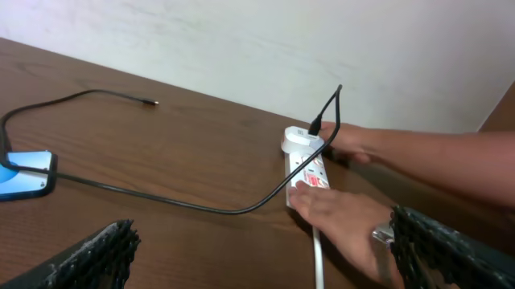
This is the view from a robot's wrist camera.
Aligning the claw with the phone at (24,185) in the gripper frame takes 0.236 metres left and 0.077 metres down.
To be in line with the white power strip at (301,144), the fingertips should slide 0.074 metres right.
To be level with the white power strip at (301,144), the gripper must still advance 0.321 metres.
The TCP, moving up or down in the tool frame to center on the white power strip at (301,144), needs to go 0.109 metres down.
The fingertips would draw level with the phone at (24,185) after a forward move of 0.148 metres.
